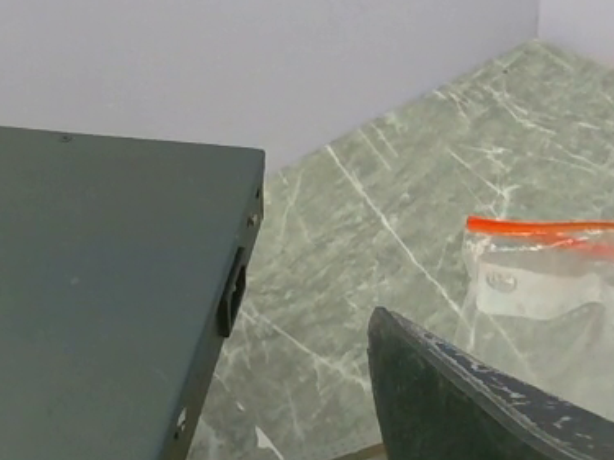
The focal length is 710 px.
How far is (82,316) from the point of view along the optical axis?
0.823ft

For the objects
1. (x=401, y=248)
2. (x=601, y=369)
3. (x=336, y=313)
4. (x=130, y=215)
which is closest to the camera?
(x=130, y=215)

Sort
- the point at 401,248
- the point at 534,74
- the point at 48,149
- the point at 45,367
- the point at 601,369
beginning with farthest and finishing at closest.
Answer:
the point at 534,74, the point at 401,248, the point at 601,369, the point at 48,149, the point at 45,367

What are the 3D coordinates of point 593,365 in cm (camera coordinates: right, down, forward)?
(21.3, 10.3, 57.5)

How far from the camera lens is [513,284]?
64.7cm

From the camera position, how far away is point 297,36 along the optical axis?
2.439 feet

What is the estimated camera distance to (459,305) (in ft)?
2.08

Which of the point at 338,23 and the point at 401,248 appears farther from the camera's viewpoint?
the point at 338,23

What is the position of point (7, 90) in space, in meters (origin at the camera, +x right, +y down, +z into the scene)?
(-0.259, -0.121, 0.581)

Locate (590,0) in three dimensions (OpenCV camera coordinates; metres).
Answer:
(0.325, -0.268, 0.890)

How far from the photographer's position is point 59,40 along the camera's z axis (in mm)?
590

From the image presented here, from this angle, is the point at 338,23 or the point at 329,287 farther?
the point at 338,23

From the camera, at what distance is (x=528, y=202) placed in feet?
2.38

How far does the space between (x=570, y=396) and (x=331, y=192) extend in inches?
12.61

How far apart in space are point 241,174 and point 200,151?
2.6 centimetres

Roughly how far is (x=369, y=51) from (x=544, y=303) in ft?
1.13

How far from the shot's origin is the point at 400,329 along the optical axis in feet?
0.43

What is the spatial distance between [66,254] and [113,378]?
0.221 ft

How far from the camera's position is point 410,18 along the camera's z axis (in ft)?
2.72

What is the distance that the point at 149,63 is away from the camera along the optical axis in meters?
0.65

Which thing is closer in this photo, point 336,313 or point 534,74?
point 336,313

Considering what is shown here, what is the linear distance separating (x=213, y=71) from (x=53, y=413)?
0.53 metres

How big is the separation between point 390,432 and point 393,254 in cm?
55.9
